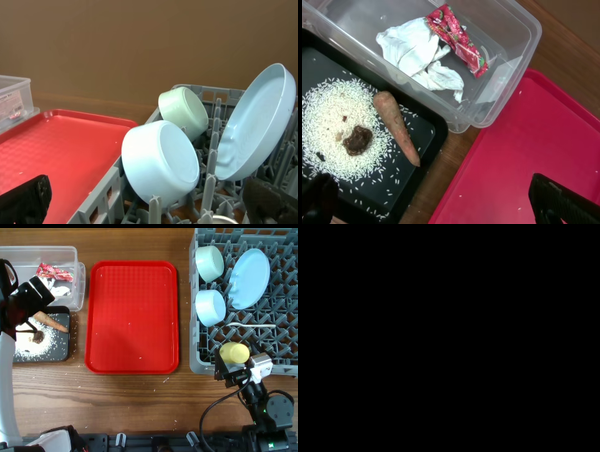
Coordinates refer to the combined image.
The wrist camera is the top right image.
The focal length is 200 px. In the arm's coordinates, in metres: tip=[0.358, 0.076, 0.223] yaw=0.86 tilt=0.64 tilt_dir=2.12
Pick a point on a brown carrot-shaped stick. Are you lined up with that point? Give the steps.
Brown carrot-shaped stick: pixel (395, 126)
Where the gripper would land if lowered straight down: (400, 155)
Offset right in the picture ~ -0.010 m
Offset up in the picture ~ 0.043 m
Picture right, in the arm's axes = (cos(yaw), sin(yaw)) = (cos(0.86), sin(0.86)) = (0.652, 0.758)
Picture up, in the arm's axes = (-sin(yaw), cos(yaw)) = (-0.758, 0.652)
Move = offset right * picture right + offset up * picture up = -0.010 * (0.652, 0.758) + 0.043 * (-0.758, 0.652) = (-0.039, 0.020) m
New position = tip + move = (0.358, 0.076) + (-0.039, 0.020) = (0.319, 0.096) m
Distance to move = sqrt((-0.039)**2 + 0.020**2) = 0.044 m
Lined up (within 0.02 m)? 0.044 >= 0.02, so no
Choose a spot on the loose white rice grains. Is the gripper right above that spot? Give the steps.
Loose white rice grains: pixel (327, 118)
Where the gripper would land if lowered straight down: (400, 155)
Offset right in the picture ~ -0.109 m
Offset up in the picture ~ 0.054 m
Picture right, in the arm's axes = (cos(yaw), sin(yaw)) = (cos(0.86), sin(0.86)) = (0.652, 0.758)
Picture up, in the arm's axes = (-sin(yaw), cos(yaw)) = (-0.758, 0.652)
Move = offset right * picture right + offset up * picture up = -0.109 * (0.652, 0.758) + 0.054 * (-0.758, 0.652) = (-0.112, -0.047) m
New position = tip + move = (0.358, 0.076) + (-0.112, -0.047) = (0.246, 0.029) m
Distance to move = sqrt((-0.112)**2 + (-0.047)**2) = 0.121 m
Lined up (within 0.02 m)? 0.121 >= 0.02, so no
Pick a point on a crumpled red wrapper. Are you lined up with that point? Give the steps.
Crumpled red wrapper: pixel (459, 38)
Where the gripper would land if lowered straight down: (400, 155)
Offset right in the picture ~ 0.090 m
Offset up in the picture ~ 0.194 m
Picture right, in the arm's axes = (cos(yaw), sin(yaw)) = (cos(0.86), sin(0.86)) = (0.652, 0.758)
Picture up, in the arm's axes = (-sin(yaw), cos(yaw)) = (-0.758, 0.652)
Move = offset right * picture right + offset up * picture up = 0.090 * (0.652, 0.758) + 0.194 * (-0.758, 0.652) = (-0.088, 0.195) m
New position = tip + move = (0.358, 0.076) + (-0.088, 0.195) = (0.270, 0.271) m
Distance to move = sqrt((-0.088)**2 + 0.195**2) = 0.214 m
Lined up (within 0.02 m)? 0.214 >= 0.02, so no
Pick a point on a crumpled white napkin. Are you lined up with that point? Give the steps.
Crumpled white napkin: pixel (420, 53)
Where the gripper would land if lowered straight down: (400, 155)
Offset right in the picture ~ 0.026 m
Offset up in the picture ~ 0.163 m
Picture right, in the arm's axes = (cos(yaw), sin(yaw)) = (cos(0.86), sin(0.86)) = (0.652, 0.758)
Picture up, in the arm's axes = (-sin(yaw), cos(yaw)) = (-0.758, 0.652)
Move = offset right * picture right + offset up * picture up = 0.026 * (0.652, 0.758) + 0.163 * (-0.758, 0.652) = (-0.107, 0.126) m
New position = tip + move = (0.358, 0.076) + (-0.107, 0.126) = (0.251, 0.202) m
Distance to move = sqrt((-0.107)**2 + 0.126**2) = 0.165 m
Lined up (within 0.02 m)? 0.165 >= 0.02, so no
